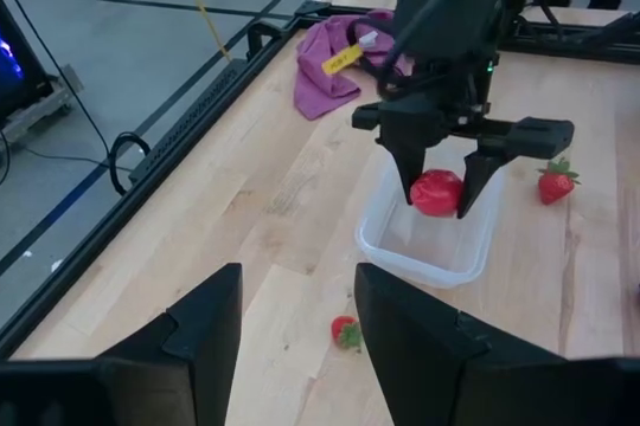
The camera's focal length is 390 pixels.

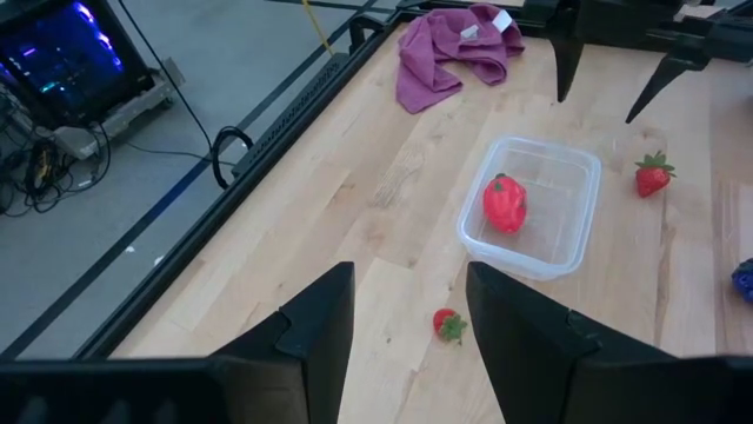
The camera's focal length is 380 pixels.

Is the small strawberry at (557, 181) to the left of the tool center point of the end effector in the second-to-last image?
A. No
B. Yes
A

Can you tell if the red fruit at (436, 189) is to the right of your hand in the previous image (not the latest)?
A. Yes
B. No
A

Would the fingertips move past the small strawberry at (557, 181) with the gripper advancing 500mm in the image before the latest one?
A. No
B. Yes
B

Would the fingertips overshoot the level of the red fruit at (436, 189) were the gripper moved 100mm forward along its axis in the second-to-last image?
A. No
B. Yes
A

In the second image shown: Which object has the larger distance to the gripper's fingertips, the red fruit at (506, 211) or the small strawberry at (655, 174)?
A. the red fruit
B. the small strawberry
B

